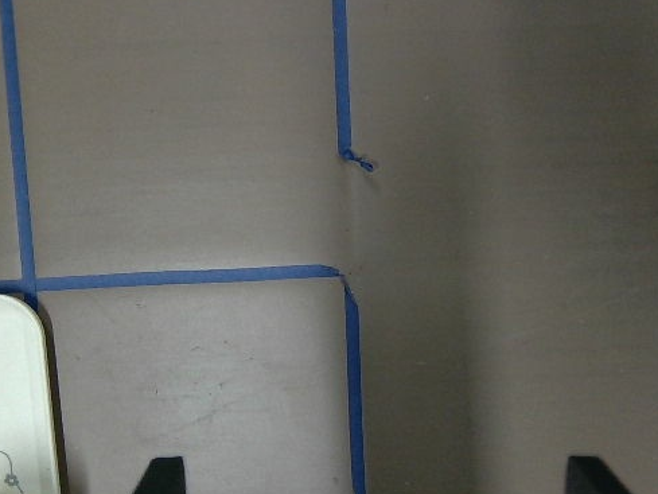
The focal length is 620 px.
Along the viewing direction, how far away is the point at (97, 238)?
Answer: Approx. 46.5 cm.
Does the point at (587, 358) sit beyond the 30 cm mark from the camera?
Answer: Yes.
How much distance lies between the point at (487, 94) and the point at (646, 233), point to point?
Answer: Approx. 15.9 cm.
